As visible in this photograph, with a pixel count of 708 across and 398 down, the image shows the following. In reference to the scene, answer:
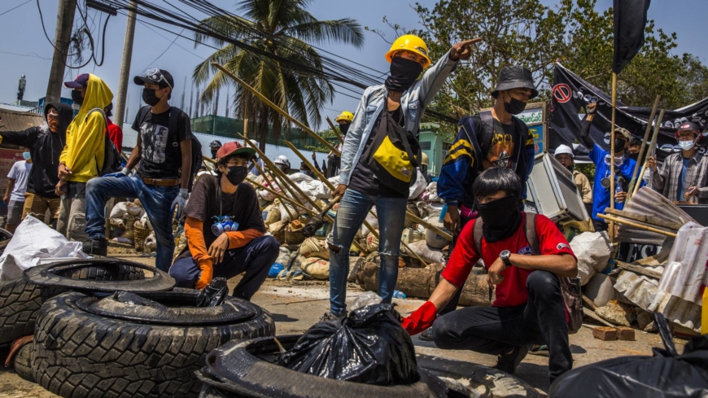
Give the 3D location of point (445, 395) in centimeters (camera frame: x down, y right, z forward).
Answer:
(66, 31, 187)

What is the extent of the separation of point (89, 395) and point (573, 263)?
7.17 feet

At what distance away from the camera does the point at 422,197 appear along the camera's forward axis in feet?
27.7

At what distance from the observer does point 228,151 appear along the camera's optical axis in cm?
406

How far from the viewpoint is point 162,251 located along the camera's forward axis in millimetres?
4535

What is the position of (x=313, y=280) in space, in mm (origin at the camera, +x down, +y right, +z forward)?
(1030, -510, 7027)

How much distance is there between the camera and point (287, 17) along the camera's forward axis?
20422 mm

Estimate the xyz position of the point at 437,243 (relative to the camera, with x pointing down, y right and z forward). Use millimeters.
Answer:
(525, 978, 6508)

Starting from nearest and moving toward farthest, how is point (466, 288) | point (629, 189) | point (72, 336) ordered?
point (72, 336)
point (466, 288)
point (629, 189)

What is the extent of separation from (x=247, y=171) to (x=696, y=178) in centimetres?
474

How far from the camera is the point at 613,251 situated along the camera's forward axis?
207 inches

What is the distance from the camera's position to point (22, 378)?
2.69 meters

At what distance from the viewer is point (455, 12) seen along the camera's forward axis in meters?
16.5

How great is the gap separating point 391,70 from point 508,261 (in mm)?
1837

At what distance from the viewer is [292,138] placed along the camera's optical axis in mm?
34188

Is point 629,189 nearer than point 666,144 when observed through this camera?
Yes

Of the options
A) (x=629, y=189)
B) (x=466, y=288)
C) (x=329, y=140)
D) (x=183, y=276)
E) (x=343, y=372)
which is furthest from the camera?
(x=329, y=140)

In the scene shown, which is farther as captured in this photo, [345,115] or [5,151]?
[5,151]

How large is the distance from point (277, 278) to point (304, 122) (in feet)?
47.6

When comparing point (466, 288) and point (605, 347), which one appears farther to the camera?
point (466, 288)

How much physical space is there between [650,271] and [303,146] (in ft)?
104

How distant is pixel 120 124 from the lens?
12328mm

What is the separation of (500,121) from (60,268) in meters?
2.95
